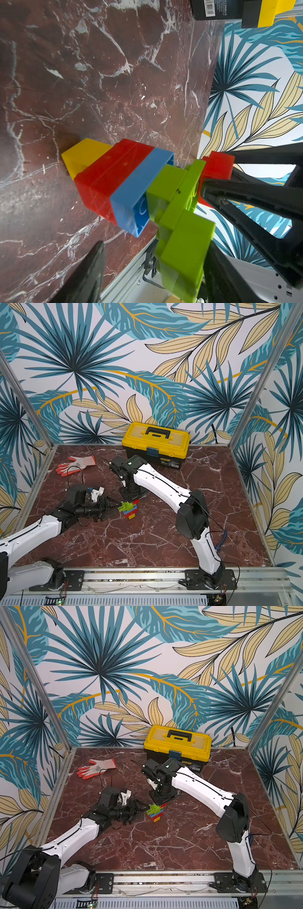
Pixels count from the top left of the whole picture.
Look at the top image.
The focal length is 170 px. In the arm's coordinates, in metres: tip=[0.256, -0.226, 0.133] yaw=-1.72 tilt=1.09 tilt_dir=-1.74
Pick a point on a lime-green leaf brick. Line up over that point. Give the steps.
Lime-green leaf brick: at (184, 244)
Spot straight below the gripper: (154, 247)
Gap right in the picture ≈ 0.003 m
Gap up in the picture ≈ 0.008 m
Picture right, in the arm's axes = (cos(yaw), sin(yaw)) = (cos(-1.72), sin(-1.72)) = (-0.149, -0.989)
Picture up, in the arm's axes = (-sin(yaw), cos(yaw)) = (0.989, -0.149)
Move = gap right · picture right + gap up · picture up = 0.003 · (-0.149, -0.989) + 0.008 · (0.989, -0.149) = (0.007, -0.004) m
New position = tip + move = (0.256, -0.226) + (0.007, -0.004) = (0.263, -0.230) m
Length of the move = √(0.007² + (-0.004)²) = 0.008 m
Already lined up (within 0.02 m)? 0.008 < 0.02, so yes
